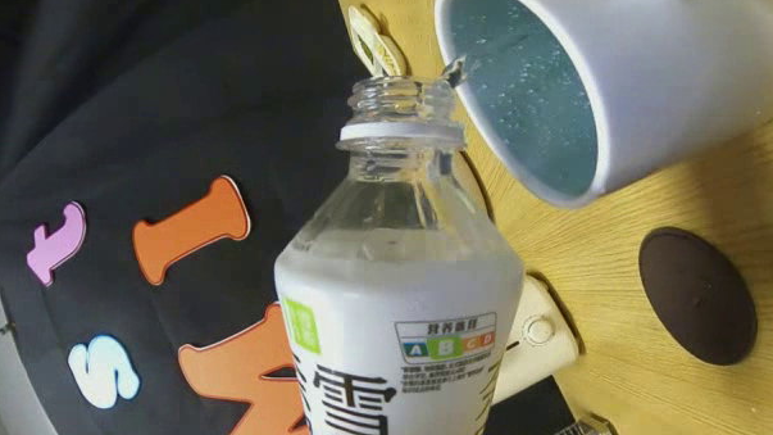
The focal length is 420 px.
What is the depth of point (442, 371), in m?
0.08
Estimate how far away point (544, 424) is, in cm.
75.6
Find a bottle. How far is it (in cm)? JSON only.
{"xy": [396, 392], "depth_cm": 8.4}
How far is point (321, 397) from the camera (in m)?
0.09
